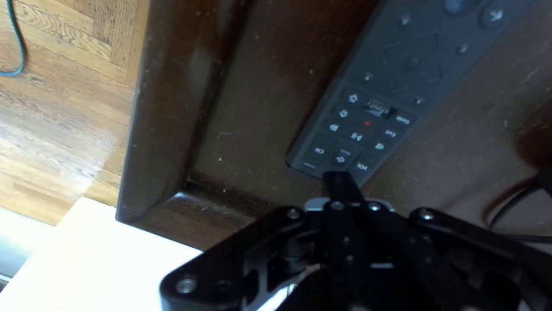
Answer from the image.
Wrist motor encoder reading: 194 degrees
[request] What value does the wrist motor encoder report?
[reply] The wrist motor encoder reports 194 degrees.
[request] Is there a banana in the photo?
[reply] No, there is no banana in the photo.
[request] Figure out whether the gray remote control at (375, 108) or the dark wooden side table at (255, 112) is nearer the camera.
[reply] the gray remote control
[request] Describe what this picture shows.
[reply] A black gripper is positioned over a dark gray remote control on a dark brown wooden surface, with a lighter wood floor visible at the upper left.
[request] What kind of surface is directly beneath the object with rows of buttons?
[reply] A dark, glossy brown wooden surface
